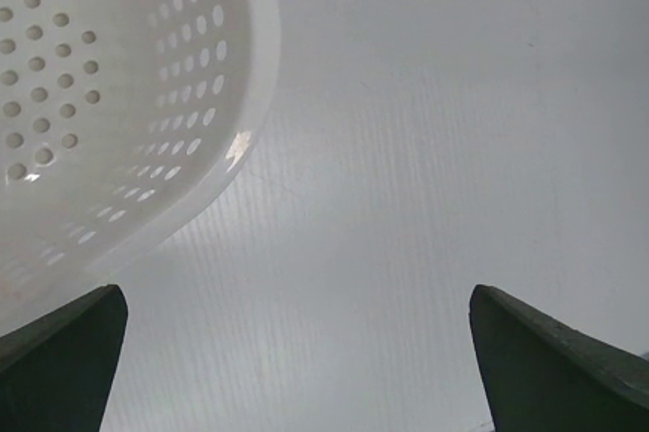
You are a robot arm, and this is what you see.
Is the rounder basket at [193, 42] located on the left relative to the gripper in this image? Yes or no? Answer: yes
How far forward until the jaws are level with the rounder basket at [193, 42]? Answer: around 4.4 inches
